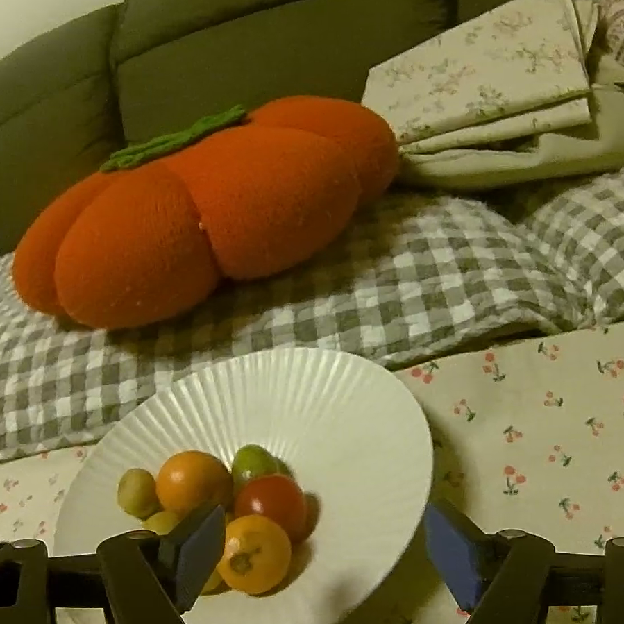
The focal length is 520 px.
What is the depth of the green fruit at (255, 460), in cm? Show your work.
Physical span: about 2.3 cm
Edges: (231, 471), (270, 454)
Apparent span = sqrt((270 - 231)^2 + (471 - 454)^2) = 43 px
Distance = focal length * physical span / apparent span = 520 * 2.3 / 43 = 27.8 cm
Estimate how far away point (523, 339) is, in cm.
32.2
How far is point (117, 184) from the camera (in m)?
0.36
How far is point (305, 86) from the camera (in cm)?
68.5
